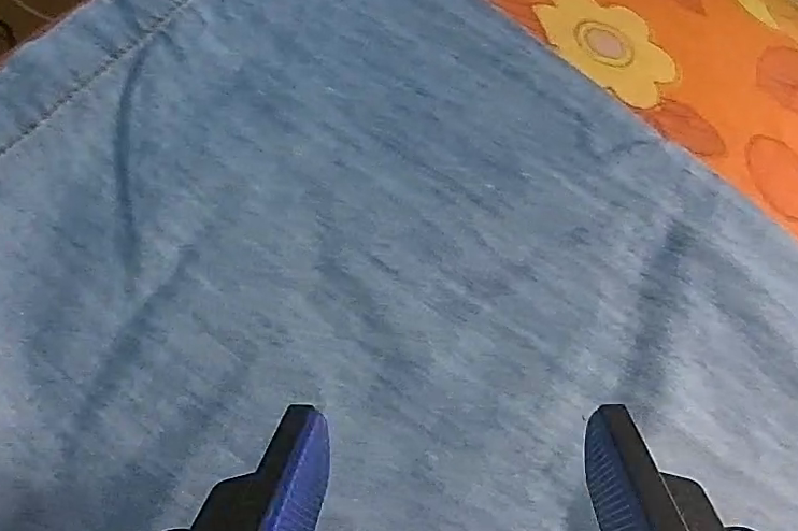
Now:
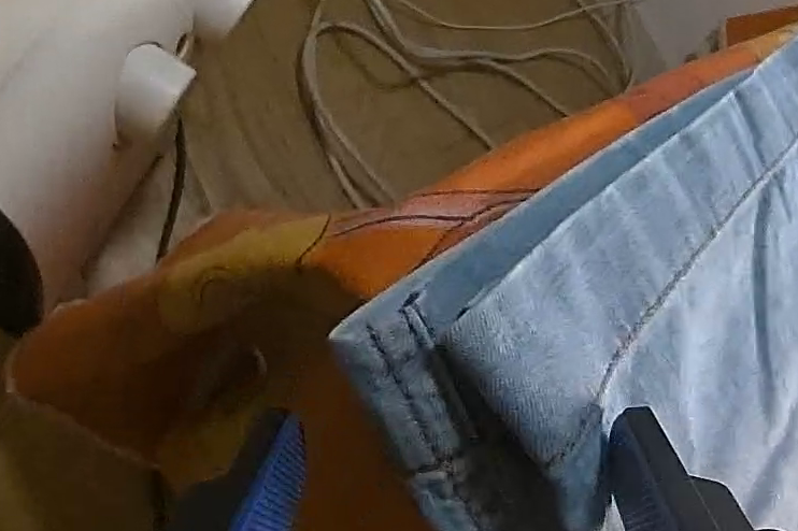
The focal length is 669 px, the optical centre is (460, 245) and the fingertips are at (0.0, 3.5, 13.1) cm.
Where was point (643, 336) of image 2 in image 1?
out of view
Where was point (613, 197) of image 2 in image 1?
out of view
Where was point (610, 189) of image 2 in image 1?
out of view
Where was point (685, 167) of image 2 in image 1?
[8, 86]
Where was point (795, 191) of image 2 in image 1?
[201, 33]
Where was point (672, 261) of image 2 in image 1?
out of view
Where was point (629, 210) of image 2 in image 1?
out of view
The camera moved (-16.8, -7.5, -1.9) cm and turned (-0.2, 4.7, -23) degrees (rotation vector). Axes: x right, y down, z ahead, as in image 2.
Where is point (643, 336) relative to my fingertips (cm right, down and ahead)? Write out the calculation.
Same point in image 1: out of view, so can't triangulate
Estimated depth ≈ 13.4 cm
Right of the camera ≈ 3.8 cm
Down from the camera ≈ 1.9 cm
From the fingertips = (right, down, depth) - fingertips = (3.8, 1.9, 13.4) - (0.0, 3.5, 13.1) = (3.8, -1.6, 0.3) cm
Is that point where the fingertips would close? maybe
